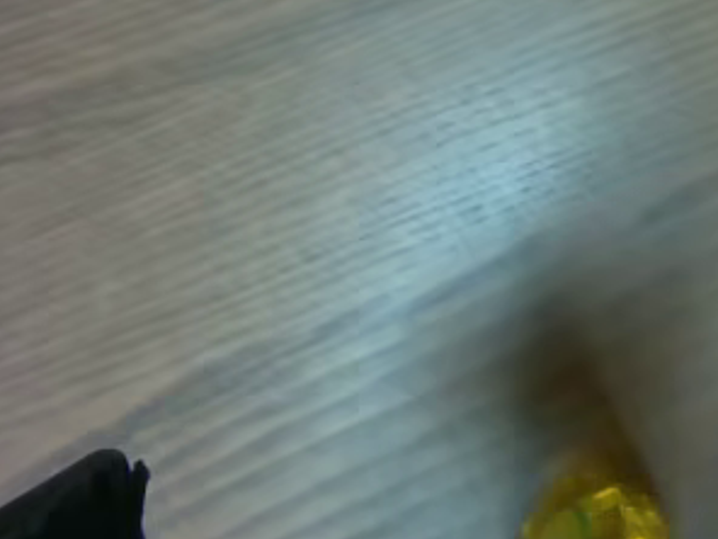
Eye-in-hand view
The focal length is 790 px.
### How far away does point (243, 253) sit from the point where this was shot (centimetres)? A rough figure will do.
25 centimetres.

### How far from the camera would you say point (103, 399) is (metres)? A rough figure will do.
Maybe 0.26 metres.

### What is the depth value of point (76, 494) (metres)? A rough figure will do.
Its depth is about 0.09 metres.

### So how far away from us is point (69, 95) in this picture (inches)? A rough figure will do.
It's about 10 inches away.

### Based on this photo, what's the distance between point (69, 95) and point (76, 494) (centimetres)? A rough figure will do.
Looks like 20 centimetres.

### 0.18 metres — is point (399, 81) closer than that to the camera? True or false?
false

